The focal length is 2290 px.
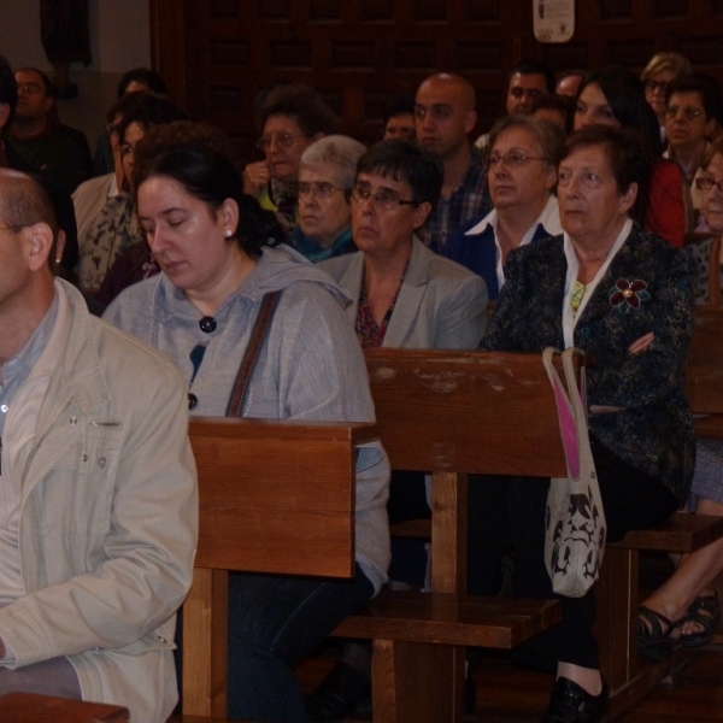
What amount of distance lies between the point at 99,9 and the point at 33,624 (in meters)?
11.4

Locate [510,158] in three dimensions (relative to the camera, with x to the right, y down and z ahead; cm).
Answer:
(50, -69, 773)

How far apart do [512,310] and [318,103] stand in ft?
10.5

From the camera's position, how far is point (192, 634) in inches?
169

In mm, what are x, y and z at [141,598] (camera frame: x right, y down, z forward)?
(-337, 363, 3511)

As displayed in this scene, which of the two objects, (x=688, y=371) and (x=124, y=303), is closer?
(x=124, y=303)

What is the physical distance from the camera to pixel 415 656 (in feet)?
17.3

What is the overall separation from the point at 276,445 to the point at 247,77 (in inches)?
413

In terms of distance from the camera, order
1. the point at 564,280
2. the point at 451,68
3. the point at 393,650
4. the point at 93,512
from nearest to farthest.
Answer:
1. the point at 93,512
2. the point at 393,650
3. the point at 564,280
4. the point at 451,68

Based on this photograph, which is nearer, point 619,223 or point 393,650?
point 393,650

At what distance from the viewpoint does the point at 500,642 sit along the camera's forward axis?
4.90 meters

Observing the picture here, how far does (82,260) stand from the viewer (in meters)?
8.29

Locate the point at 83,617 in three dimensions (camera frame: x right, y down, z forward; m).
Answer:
(-0.42, 0.39, 3.45)

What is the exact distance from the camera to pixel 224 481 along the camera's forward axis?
439 cm

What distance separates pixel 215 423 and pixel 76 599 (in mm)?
963

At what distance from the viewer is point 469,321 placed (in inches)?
261

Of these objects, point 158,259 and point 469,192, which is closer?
point 158,259

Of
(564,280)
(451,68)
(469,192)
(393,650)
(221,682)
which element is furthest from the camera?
(451,68)

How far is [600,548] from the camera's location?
5425 millimetres

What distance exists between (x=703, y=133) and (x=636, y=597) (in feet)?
15.1

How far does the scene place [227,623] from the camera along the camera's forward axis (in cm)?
436

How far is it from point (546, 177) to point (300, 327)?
3074mm

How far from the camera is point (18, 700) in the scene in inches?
101
